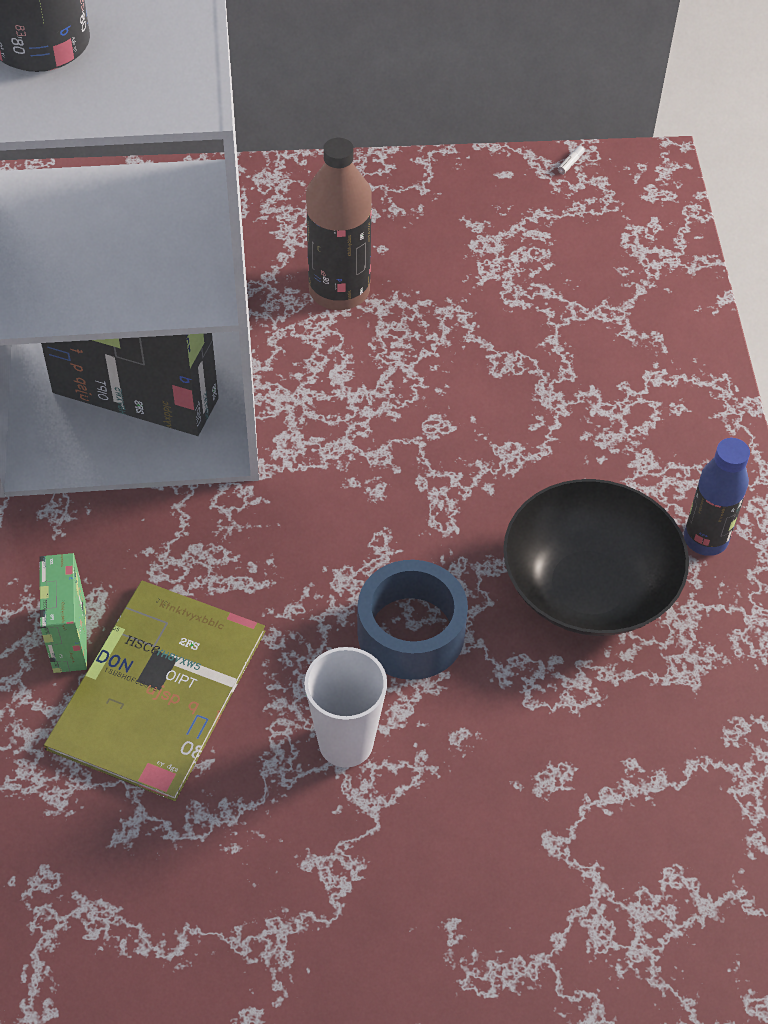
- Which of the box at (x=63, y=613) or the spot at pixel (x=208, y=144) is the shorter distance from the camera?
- The box at (x=63, y=613)
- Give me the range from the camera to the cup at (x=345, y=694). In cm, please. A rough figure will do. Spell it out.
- One hundred forty-five centimetres
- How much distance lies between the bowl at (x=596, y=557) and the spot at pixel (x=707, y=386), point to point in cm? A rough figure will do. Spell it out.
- Twenty-six centimetres
